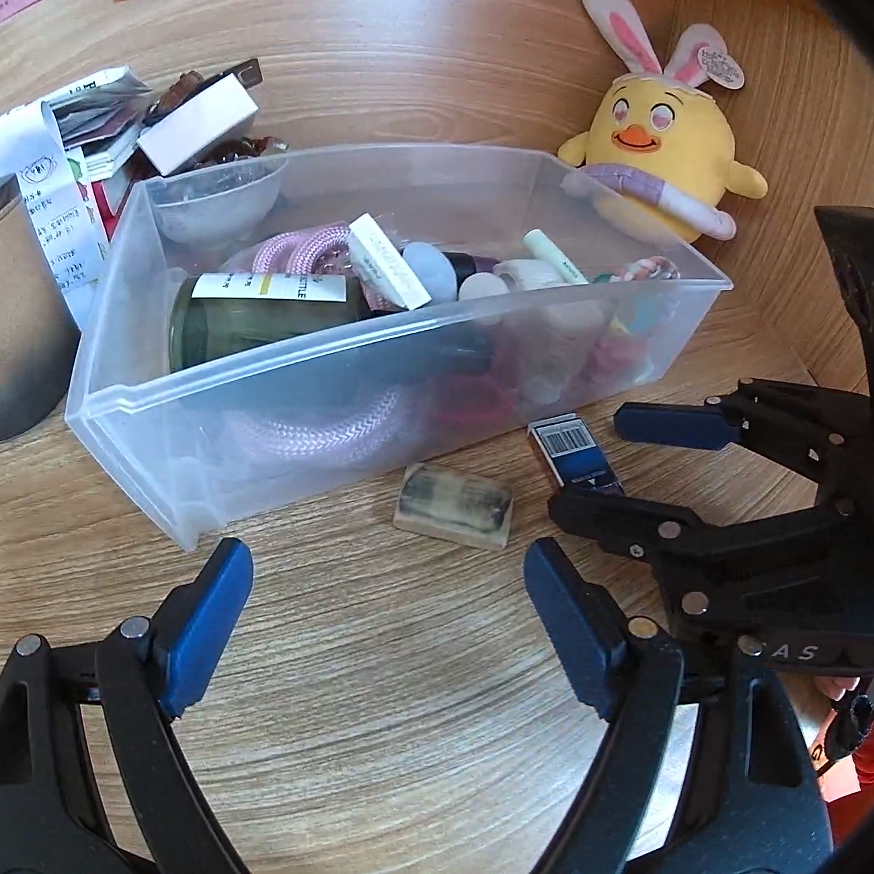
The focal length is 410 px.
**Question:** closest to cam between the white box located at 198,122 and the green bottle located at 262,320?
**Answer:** The green bottle

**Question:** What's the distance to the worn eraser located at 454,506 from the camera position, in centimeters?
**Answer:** 13.6 centimeters

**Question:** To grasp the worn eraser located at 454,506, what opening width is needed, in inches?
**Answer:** 1.0 inches

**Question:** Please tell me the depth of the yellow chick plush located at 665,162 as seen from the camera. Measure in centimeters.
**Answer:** 22.3 centimeters

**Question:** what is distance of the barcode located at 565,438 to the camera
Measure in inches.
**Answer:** 6.4 inches

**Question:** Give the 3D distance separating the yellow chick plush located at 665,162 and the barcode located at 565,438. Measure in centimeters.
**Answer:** 27.5 centimeters

